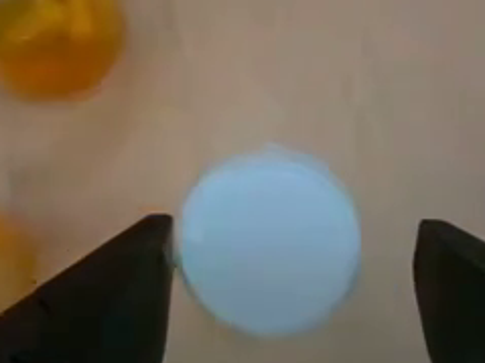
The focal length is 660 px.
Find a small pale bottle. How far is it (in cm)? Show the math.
Location: (272, 242)
Edge pixels: (179, 242), (360, 242)
Apparent span = 360 − 179 = 181 px
True span ≈ 2.6 cm
Distance from the camera = focal length × true span ÷ apparent span = 660 × 2.6 ÷ 181 = 9.5 cm
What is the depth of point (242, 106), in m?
0.165
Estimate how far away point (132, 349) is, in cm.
8.1
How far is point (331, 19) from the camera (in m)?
0.171
